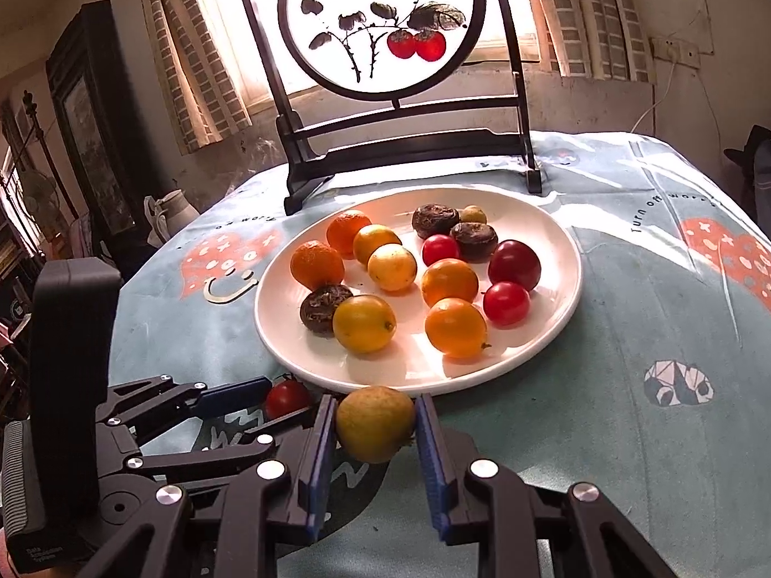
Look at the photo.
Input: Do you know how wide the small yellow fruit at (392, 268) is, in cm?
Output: 3.7
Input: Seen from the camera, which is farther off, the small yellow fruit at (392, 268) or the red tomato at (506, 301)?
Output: small yellow fruit
